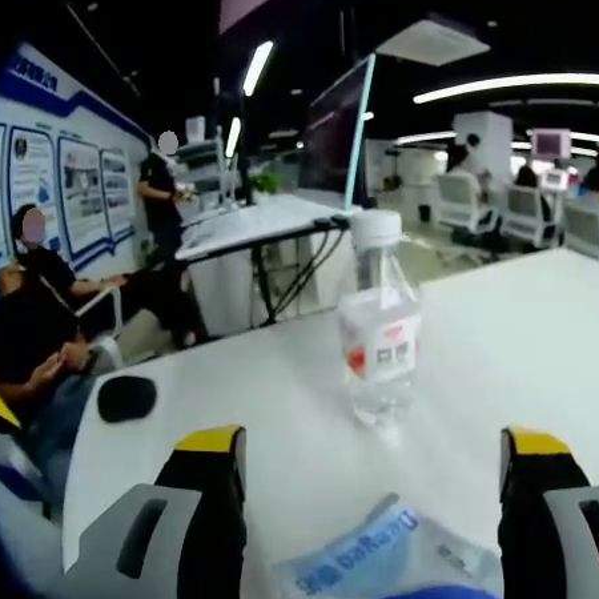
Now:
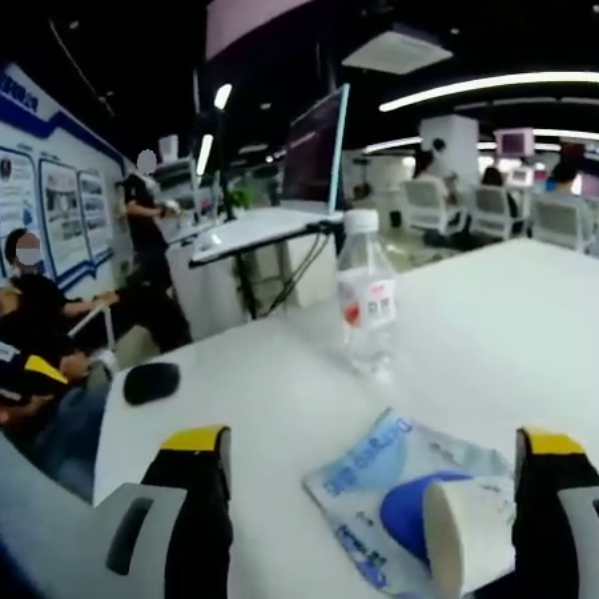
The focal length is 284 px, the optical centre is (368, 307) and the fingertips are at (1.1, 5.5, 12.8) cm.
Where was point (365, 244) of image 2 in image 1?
[380, 259]
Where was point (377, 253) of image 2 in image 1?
[394, 269]
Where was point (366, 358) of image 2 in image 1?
[372, 409]
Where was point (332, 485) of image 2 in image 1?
[305, 582]
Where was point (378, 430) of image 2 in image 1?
[373, 526]
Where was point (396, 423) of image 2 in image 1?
[398, 518]
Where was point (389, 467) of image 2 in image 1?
[382, 570]
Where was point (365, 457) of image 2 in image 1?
[352, 556]
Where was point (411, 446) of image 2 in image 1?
[414, 547]
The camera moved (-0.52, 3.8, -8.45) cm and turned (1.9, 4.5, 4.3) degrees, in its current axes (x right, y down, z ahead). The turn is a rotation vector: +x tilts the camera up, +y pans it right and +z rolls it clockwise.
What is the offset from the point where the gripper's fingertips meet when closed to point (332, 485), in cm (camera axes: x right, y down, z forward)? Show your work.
In image 1: (305, 582)
Lens distortion: too large to triangulate
Depth ≈ 18.2 cm
Right of the camera ≈ -2.8 cm
Down from the camera ≈ 13.4 cm
From the fingertips = (right, down, depth) - fingertips = (-2.8, 13.4, 18.2) - (1.1, 5.5, 12.8) = (-3.9, 7.9, 5.4) cm
Between the fingers? no
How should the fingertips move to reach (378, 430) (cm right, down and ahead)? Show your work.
In image 1: (373, 526)
Lens distortion: too large to triangulate
Depth ≈ 21.4 cm
Right of the camera ≈ 0.8 cm
Down from the camera ≈ 10.0 cm
From the fingertips = (right, down, depth) - fingertips = (0.8, 10.0, 21.4) - (1.1, 5.5, 12.8) = (-0.3, 4.5, 8.6) cm
Between the fingers? no
